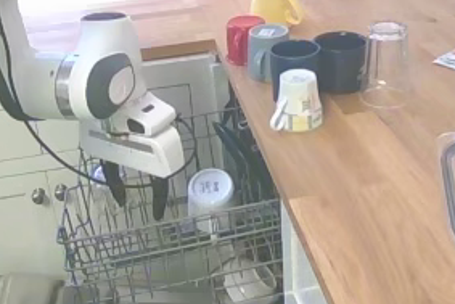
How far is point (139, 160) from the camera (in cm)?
99.1
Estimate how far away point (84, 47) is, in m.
0.876
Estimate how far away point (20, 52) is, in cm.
86.5
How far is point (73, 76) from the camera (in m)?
0.842
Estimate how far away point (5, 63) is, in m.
0.850
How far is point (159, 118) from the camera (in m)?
0.947
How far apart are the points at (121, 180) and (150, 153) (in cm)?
13.9
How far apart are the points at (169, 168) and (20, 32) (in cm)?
29.4
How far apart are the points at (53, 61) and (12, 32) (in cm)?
6.6
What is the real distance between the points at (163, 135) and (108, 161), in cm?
15.4
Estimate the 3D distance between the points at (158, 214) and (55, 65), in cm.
32.1
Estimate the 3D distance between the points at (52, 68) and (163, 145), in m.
0.202
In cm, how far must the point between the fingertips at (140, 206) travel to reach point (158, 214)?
5.1
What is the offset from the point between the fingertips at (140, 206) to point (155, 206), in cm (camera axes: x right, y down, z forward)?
3.1, -0.9, -4.1
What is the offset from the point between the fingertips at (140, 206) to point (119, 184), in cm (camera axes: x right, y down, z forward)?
-3.7, -3.7, 0.7
